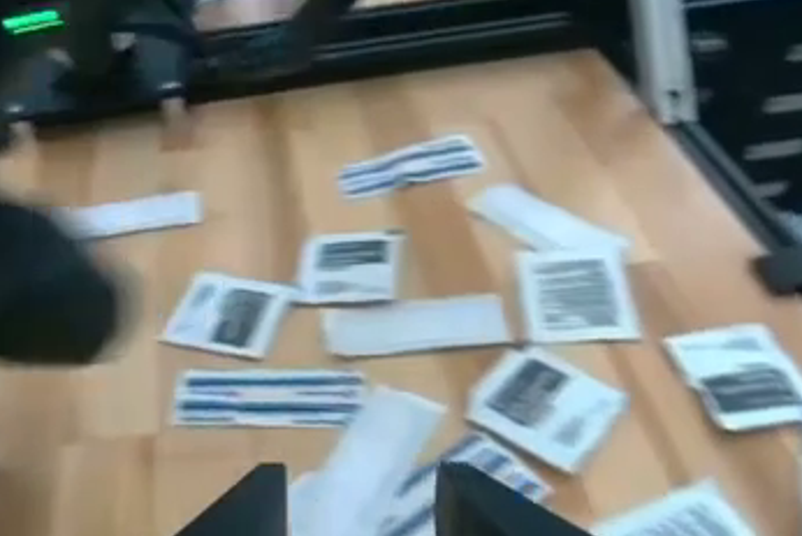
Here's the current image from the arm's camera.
the thin white packet at (402, 328) lateral position vs fingertips ... right by 4.1cm
gripper approach offset of the thin white packet at (402, 328) ... 26.2cm
